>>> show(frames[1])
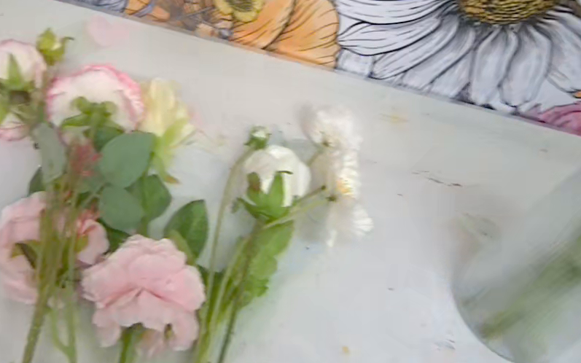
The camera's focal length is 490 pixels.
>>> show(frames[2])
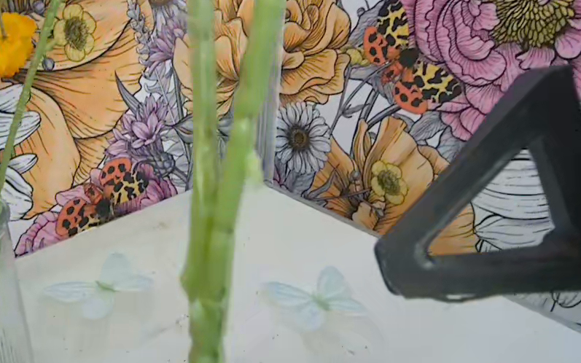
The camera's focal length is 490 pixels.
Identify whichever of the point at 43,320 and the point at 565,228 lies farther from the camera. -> the point at 43,320
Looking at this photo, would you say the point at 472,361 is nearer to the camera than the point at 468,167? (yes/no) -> no
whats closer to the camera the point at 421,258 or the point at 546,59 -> the point at 421,258
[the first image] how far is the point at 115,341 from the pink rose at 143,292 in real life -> 3.6 cm
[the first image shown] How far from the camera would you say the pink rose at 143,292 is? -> 30.1 cm
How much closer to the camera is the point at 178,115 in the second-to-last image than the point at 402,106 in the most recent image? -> 30.7 cm
